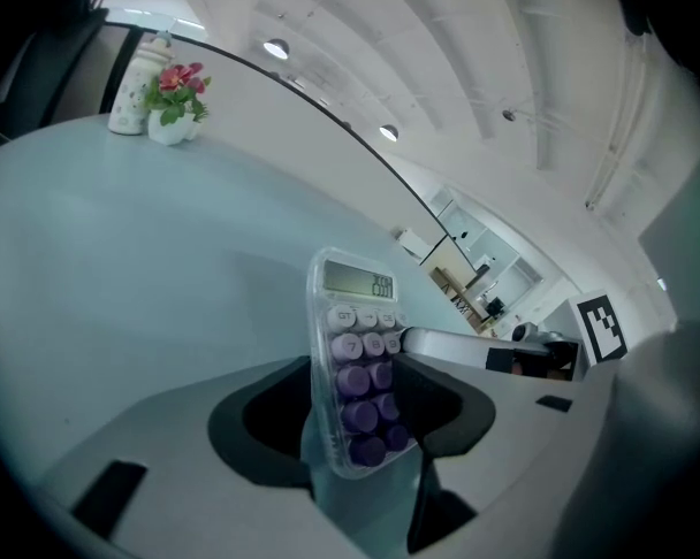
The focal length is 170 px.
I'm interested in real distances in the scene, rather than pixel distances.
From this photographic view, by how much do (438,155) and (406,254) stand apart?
4483 millimetres

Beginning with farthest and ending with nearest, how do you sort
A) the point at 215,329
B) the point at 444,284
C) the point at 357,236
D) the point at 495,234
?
the point at 495,234 → the point at 444,284 → the point at 357,236 → the point at 215,329

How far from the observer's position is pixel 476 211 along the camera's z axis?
3.786 metres

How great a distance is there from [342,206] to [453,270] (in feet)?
5.106

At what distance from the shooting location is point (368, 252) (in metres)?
0.446

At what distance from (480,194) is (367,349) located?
164.61 inches

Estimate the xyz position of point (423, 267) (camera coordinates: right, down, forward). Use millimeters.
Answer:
(584, -94, 1319)

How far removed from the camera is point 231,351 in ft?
0.340

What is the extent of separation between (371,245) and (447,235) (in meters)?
0.972

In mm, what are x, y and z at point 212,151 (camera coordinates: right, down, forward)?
(-321, -292, 278)

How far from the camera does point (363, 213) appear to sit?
0.748 m

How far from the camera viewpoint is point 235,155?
341 millimetres

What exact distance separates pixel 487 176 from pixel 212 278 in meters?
4.444

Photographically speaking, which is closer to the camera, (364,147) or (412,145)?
(364,147)

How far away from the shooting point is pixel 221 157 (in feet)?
0.947

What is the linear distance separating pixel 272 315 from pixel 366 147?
2.194ft

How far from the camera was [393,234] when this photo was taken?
916 millimetres

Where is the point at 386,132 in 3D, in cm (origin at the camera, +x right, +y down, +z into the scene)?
(82.2, -333.4, 314.6)

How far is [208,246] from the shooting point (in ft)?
0.476

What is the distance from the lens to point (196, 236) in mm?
140

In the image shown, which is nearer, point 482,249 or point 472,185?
point 472,185

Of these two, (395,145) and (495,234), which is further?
(395,145)

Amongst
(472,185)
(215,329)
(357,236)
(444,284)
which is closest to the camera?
(215,329)
